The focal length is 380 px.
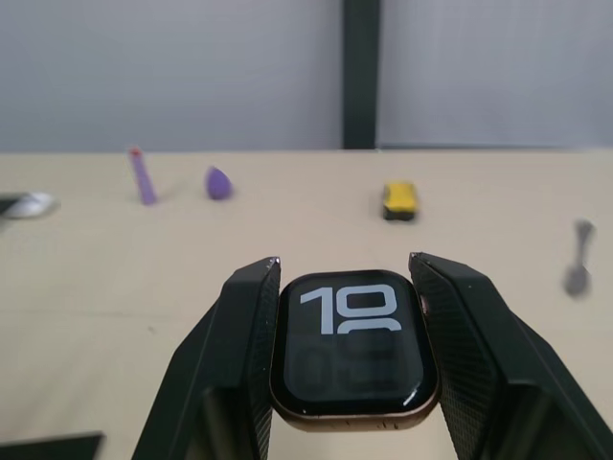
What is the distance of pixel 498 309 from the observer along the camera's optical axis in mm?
71

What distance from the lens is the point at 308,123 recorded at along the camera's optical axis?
2.791 ft

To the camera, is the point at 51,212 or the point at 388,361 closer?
the point at 388,361

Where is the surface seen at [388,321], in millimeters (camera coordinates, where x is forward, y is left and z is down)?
(84, -18, 21)

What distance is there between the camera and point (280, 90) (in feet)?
2.699

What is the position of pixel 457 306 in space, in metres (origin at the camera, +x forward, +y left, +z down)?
(0.075, -0.030, 0.015)

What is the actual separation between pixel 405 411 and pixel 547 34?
0.830 m

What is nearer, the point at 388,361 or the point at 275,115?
the point at 388,361

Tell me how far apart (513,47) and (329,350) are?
806mm

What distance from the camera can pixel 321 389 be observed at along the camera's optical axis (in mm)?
75

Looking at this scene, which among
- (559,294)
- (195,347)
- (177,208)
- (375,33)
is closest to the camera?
(195,347)

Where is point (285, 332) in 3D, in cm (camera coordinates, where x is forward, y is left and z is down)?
(8.7, 0.5, 2.4)

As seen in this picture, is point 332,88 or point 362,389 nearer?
point 362,389

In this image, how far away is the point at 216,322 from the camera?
0.231ft

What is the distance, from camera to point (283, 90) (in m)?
0.822

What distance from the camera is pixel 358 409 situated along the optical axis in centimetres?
7.2

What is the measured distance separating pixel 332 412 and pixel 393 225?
38.4cm

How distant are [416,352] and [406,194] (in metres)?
0.403

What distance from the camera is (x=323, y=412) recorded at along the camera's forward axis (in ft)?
0.238

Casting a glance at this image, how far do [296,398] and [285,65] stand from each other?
81.9 centimetres

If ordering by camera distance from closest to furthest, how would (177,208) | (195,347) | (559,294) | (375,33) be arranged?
1. (195,347)
2. (559,294)
3. (177,208)
4. (375,33)

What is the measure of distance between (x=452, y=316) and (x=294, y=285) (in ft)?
0.127

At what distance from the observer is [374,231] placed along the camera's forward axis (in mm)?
434
